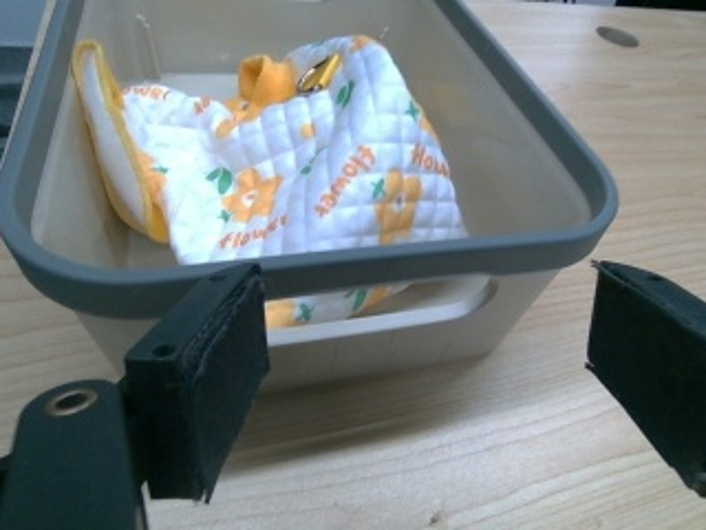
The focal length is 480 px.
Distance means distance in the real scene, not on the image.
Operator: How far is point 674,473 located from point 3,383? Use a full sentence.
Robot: The straight-line distance between point 674,473 and point 3,383 is 10.7 inches.
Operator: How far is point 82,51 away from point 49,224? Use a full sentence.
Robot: In the real scene, point 82,51 and point 49,224 are separated by 3.3 inches, point to point.
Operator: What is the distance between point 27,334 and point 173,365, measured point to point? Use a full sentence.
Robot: A string stretched from point 27,334 to point 173,365 would measure 6.9 inches.
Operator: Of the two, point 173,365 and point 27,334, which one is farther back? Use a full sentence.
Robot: Of point 173,365 and point 27,334, the more remote from the camera is point 27,334.
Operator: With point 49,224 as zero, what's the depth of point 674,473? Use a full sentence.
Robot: Relative to point 49,224, point 674,473 is further back by 2.0 inches.
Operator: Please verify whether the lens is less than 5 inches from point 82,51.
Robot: No
